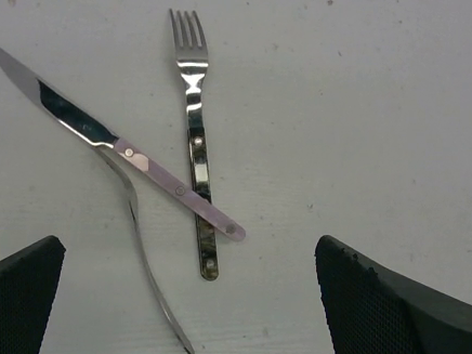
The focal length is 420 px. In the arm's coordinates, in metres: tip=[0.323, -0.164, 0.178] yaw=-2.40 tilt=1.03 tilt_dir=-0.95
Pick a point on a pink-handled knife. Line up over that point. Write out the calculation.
Pink-handled knife: pixel (42, 94)
Where the gripper would land: (145, 271)
Gap right in the image ≈ -0.078 m
Gap up in the image ≈ 0.126 m
Image right, in the arm's axes = (cos(yaw), sin(yaw)) = (cos(-2.40), sin(-2.40)) = (-0.737, -0.675)
Image up, in the arm's axes = (-sin(yaw), cos(yaw)) = (0.675, -0.737)
Move = gap right × image right + gap up × image up = -0.078 × (-0.737, -0.675) + 0.126 × (0.675, -0.737) = (0.143, -0.040) m
New position = tip + move = (0.323, -0.164) + (0.143, -0.040) = (0.466, -0.204) m
Distance to move = √(0.143² + (-0.040)²) = 0.148 m
Lined up before the move (within 0.02 m)? 0.148 ≥ 0.02, so no
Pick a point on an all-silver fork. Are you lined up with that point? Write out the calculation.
All-silver fork: pixel (189, 37)
Where the gripper would land: (145, 271)
Gap right in the image ≈ 0.026 m
Gap up in the image ≈ 0.175 m
Image right, in the arm's axes = (cos(yaw), sin(yaw)) = (cos(-2.40), sin(-2.40)) = (-0.737, -0.675)
Image up, in the arm's axes = (-sin(yaw), cos(yaw)) = (0.675, -0.737)
Move = gap right × image right + gap up × image up = 0.026 × (-0.737, -0.675) + 0.175 × (0.675, -0.737) = (0.099, -0.147) m
New position = tip + move = (0.323, -0.164) + (0.099, -0.147) = (0.422, -0.311) m
Distance to move = √(0.099² + (-0.147)²) = 0.177 m
Lined up (within 0.02 m)? 0.177 ≥ 0.02, so no
